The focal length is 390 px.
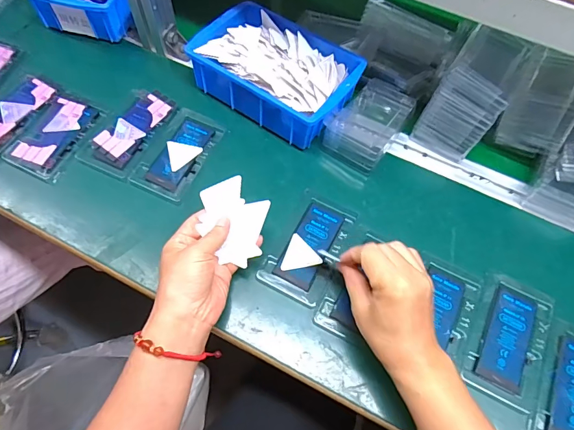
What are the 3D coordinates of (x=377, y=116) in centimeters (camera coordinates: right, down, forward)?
(12.3, -13.6, 53.7)

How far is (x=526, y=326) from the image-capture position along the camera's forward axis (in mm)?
416

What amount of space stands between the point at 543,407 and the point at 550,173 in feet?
0.85

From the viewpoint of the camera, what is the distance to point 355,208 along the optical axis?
1.547ft

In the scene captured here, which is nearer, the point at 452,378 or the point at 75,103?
the point at 452,378

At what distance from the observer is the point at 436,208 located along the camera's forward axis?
478 mm

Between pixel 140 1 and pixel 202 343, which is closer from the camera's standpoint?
pixel 202 343

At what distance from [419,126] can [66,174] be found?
447 mm

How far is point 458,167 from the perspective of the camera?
1.686ft

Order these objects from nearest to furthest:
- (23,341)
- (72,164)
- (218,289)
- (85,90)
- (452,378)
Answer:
(452,378) < (218,289) < (72,164) < (85,90) < (23,341)

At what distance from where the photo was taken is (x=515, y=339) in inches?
16.16

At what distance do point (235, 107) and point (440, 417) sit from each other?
1.357ft

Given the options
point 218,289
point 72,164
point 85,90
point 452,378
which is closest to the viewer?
point 452,378

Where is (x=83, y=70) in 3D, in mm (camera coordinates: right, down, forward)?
(-286, -203, 545)

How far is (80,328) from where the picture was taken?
1.09 m

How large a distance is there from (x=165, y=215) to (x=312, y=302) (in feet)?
0.64

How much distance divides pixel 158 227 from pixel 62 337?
83.0cm

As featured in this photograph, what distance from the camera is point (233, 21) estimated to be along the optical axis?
528mm

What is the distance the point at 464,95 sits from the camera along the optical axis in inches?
17.98

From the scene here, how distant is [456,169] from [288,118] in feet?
0.76

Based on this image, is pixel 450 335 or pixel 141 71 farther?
pixel 141 71

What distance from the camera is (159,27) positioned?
53.0cm

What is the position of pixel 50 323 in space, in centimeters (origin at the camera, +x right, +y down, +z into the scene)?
(-63.8, 29.2, 104.3)
